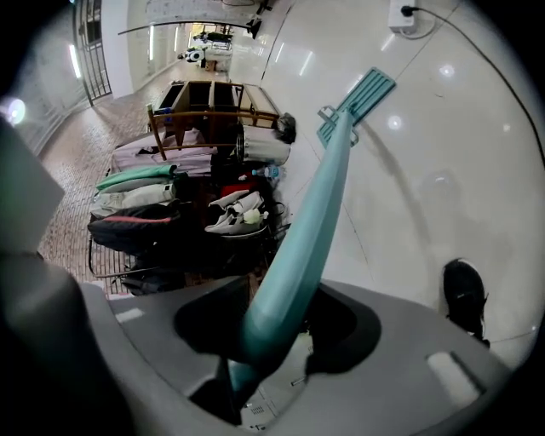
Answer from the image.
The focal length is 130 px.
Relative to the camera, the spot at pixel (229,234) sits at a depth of 29.3 inches.
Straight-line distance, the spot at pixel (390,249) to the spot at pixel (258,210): 24.5 inches.
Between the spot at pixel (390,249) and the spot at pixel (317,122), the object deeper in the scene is the spot at pixel (317,122).
